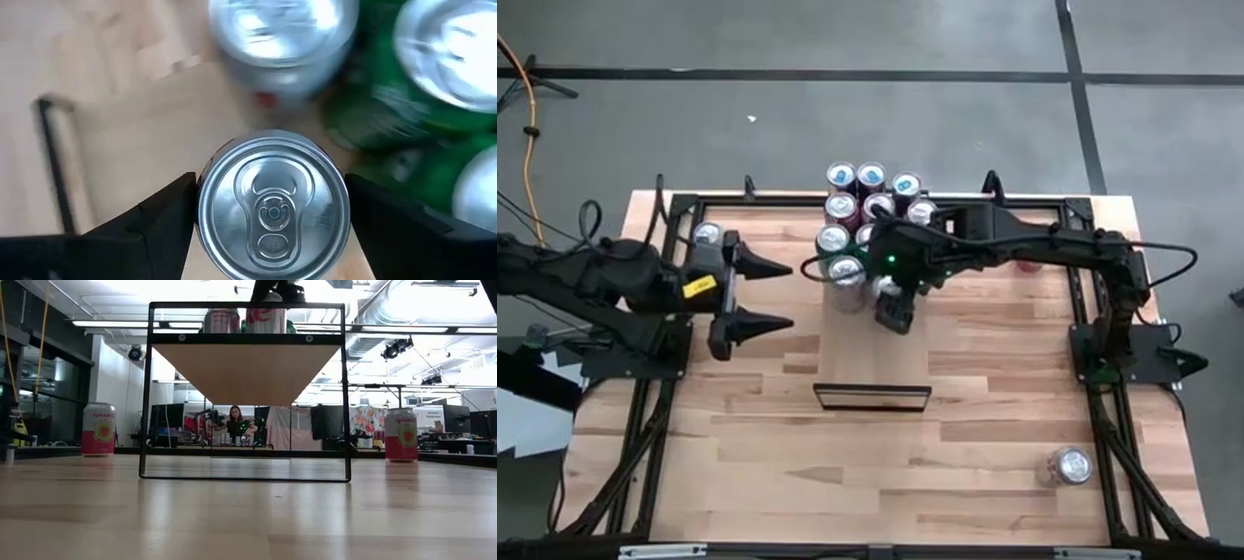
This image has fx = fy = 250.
- For the can @ (x=271, y=203), what's the left/right correction for the gripper?
- Left by 0.4 centimeters
